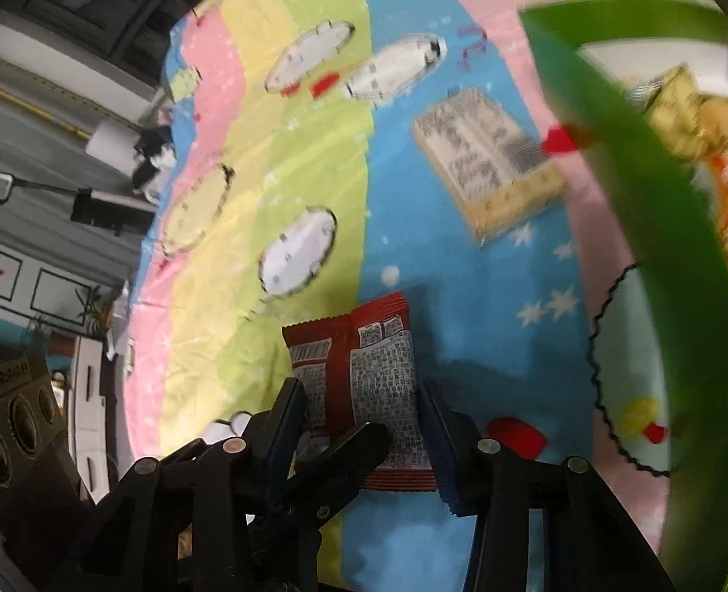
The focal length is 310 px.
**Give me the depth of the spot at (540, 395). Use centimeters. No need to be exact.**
11 centimeters

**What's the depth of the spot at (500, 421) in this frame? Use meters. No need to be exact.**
0.11 meters

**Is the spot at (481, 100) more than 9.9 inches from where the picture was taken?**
no

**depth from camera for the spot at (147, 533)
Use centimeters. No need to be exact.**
4 centimeters

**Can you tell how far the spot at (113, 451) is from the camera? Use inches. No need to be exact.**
51 inches

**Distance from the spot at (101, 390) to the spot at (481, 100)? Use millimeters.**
2247 millimeters

